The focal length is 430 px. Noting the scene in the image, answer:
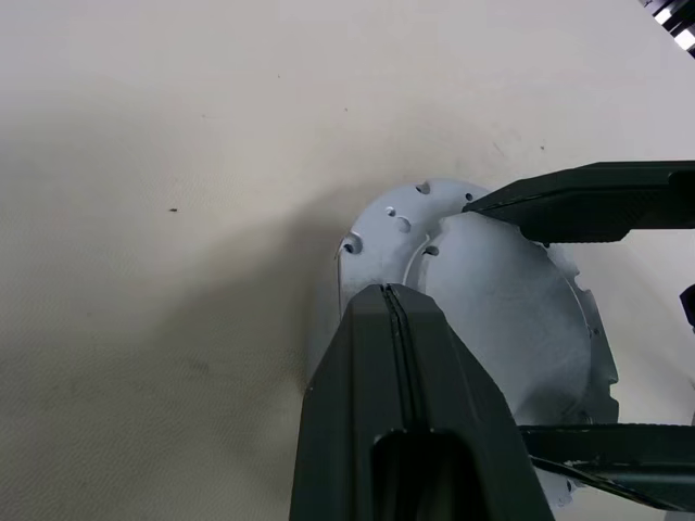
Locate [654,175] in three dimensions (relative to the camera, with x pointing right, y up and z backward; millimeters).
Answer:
(83, 24, -114)

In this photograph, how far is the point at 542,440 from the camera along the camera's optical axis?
0.296 feet

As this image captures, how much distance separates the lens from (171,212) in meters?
0.123

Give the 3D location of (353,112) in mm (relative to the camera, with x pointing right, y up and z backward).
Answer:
(2, 61, -172)

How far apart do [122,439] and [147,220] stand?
2.25 inches

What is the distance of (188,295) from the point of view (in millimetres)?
116

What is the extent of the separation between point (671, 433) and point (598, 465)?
0.018m

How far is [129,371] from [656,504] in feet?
0.401

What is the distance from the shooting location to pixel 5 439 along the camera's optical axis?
3.44 inches

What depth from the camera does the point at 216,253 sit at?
4.88 inches

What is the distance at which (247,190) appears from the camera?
0.137 metres

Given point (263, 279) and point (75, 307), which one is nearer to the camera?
point (75, 307)

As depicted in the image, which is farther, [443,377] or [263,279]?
[263,279]

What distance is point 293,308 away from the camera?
0.416 ft

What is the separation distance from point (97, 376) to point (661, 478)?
12.5 centimetres

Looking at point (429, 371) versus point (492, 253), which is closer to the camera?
point (429, 371)

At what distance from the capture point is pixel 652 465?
8.8 centimetres

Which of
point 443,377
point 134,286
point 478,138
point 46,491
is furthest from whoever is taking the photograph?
point 478,138

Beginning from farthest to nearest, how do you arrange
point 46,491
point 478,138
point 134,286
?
1. point 478,138
2. point 134,286
3. point 46,491

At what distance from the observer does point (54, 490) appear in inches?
3.44

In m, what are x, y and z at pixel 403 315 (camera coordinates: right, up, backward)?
(0.010, -0.009, -0.078)

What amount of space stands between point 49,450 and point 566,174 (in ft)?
0.475

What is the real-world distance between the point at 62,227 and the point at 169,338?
4.0 centimetres
